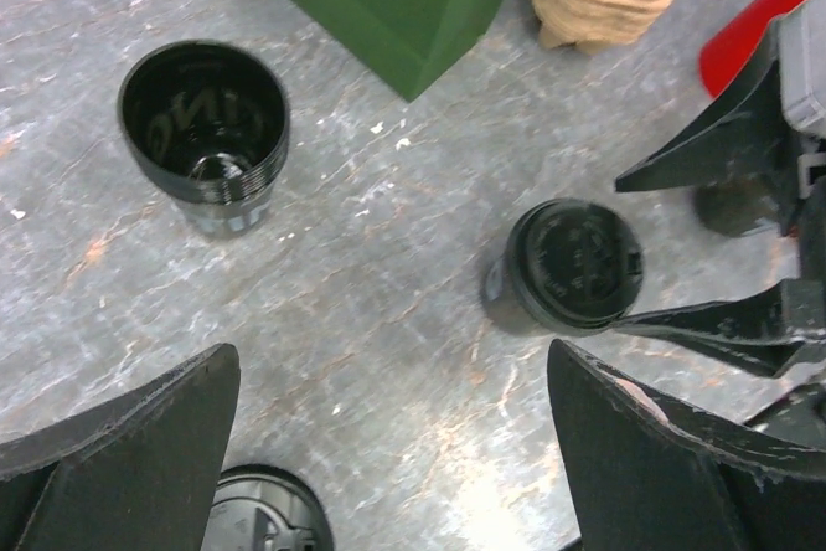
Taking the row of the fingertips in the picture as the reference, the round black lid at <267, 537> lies below it.
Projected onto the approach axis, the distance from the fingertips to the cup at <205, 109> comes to 9 in.
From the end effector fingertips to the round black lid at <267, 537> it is 8 in.
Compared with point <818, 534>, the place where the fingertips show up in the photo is higher.
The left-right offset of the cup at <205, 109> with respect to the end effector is 5 in to the left.
